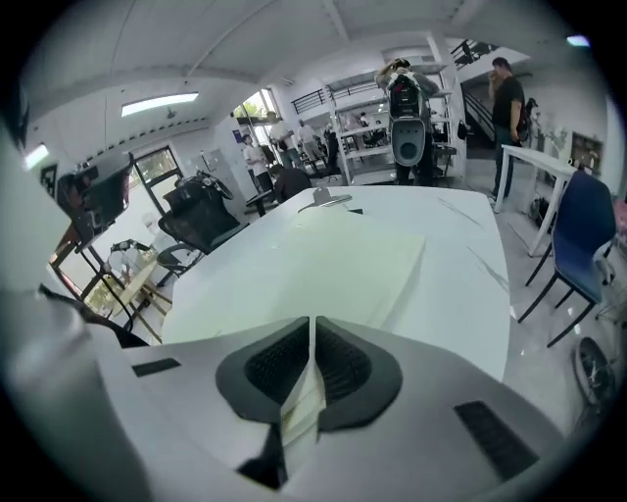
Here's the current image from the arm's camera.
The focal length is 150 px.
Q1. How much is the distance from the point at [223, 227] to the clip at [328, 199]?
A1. Roughly 91 cm

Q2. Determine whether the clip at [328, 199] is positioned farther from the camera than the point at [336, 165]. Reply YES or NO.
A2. NO

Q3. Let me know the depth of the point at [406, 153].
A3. Roughly 108 cm

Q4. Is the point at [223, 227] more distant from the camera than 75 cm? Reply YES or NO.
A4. YES

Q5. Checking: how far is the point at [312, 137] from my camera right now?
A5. Roughly 426 cm

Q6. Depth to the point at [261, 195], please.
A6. Roughly 109 cm

